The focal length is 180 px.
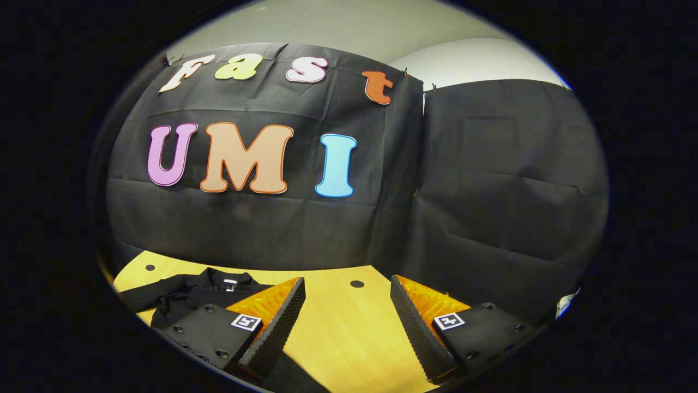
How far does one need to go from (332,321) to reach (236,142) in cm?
75.2

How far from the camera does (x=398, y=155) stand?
852 mm

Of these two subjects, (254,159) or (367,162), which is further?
(367,162)

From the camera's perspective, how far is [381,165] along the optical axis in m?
0.804

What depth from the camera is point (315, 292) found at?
1.796ft

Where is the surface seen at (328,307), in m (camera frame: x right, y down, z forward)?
(-0.047, 0.316, 0.468)

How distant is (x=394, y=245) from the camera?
0.946m

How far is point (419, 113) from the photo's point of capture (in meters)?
0.880

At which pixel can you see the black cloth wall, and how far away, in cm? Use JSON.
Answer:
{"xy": [491, 190], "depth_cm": 63.4}

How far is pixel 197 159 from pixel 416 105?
121.0 cm

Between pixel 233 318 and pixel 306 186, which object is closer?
pixel 233 318

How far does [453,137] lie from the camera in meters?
0.796

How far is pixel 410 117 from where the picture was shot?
2.783 feet

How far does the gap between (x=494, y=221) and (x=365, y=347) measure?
78.1 cm

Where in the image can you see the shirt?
(190, 289)

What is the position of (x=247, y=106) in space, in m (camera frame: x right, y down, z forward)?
(-0.393, -0.495, 0.529)

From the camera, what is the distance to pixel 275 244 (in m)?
0.683

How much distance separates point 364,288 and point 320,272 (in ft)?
0.654
